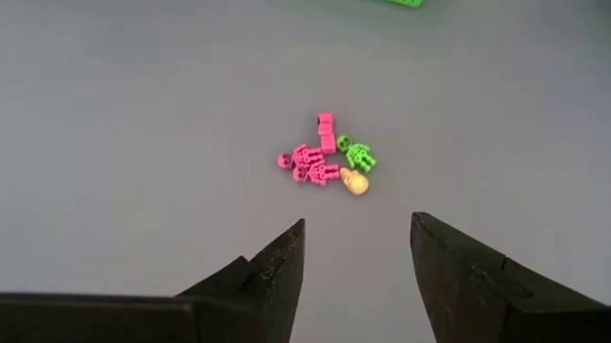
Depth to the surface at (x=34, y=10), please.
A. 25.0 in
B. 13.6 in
B. 13.6 in
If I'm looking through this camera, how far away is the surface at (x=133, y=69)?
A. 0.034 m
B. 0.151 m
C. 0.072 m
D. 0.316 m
D. 0.316 m
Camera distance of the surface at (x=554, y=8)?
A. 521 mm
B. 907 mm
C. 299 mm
C. 299 mm
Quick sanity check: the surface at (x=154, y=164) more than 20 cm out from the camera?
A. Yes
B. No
A. Yes
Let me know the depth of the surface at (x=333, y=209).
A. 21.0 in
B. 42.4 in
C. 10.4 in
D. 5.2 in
C. 10.4 in
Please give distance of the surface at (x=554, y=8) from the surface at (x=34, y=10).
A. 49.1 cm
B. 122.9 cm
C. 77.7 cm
A. 49.1 cm
